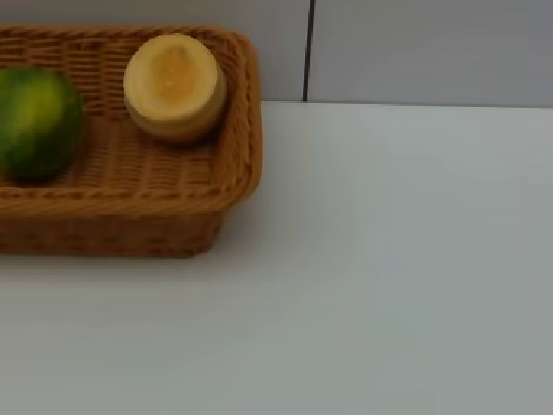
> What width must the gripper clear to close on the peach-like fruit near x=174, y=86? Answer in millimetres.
68 millimetres.
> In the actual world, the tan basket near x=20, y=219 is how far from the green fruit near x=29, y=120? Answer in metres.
0.082 metres.
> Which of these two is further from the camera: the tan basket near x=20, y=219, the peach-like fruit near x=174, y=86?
The peach-like fruit.
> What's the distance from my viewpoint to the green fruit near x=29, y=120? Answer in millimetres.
536 millimetres.
